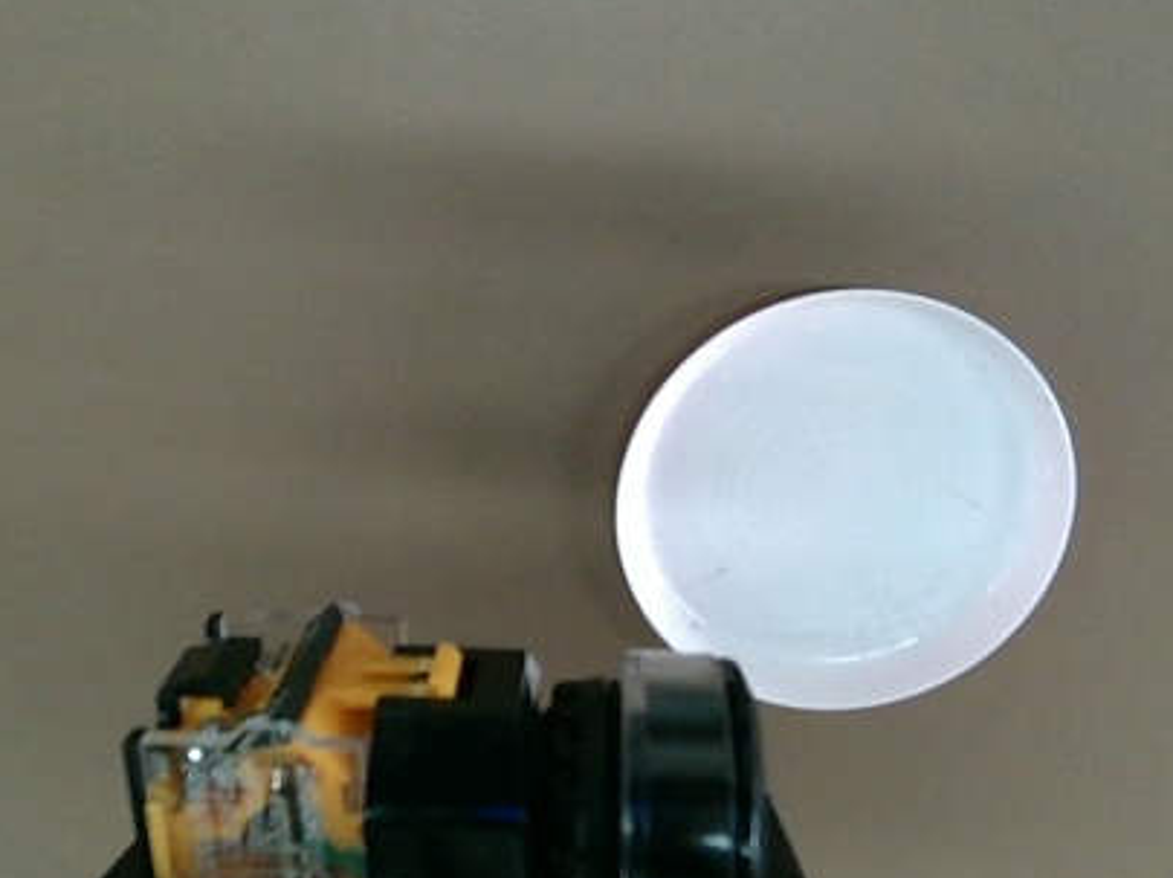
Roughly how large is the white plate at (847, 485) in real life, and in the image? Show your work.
Physical span ≈ 18.4 cm
Edge pixels: (618, 499), (1073, 499)
Span in the image = 1073 - 618 = 455 px
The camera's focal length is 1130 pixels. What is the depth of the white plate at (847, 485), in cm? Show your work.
Depth = focal length × physical span / span in the image = 1130 × 18.4 / 455 = 45.7 cm
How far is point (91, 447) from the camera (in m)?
0.47
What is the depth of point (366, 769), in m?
0.11
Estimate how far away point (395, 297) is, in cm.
44.7
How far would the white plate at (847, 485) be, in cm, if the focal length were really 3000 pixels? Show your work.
Depth = focal length × physical span / span in the image = 3000 × 18.4 / 455 = 121.3 cm
